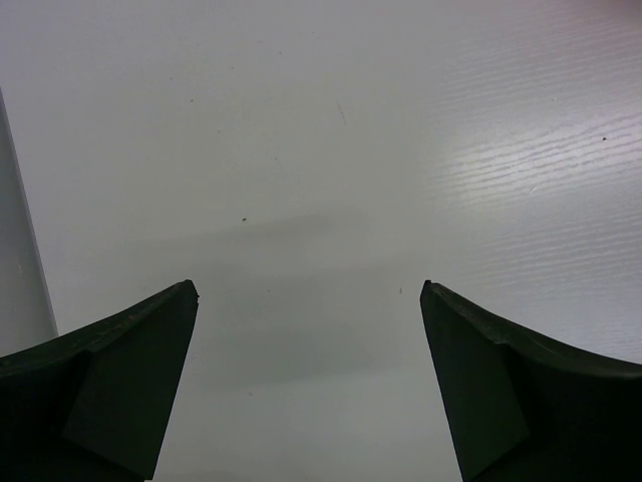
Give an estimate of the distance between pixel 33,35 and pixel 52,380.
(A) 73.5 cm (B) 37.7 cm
B
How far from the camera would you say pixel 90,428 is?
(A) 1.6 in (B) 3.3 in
B
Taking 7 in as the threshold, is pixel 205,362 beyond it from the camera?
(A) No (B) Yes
B
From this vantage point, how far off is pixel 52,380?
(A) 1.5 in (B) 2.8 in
B
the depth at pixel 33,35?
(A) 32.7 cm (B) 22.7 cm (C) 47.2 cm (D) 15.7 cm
A
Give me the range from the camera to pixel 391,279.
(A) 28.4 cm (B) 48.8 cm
A
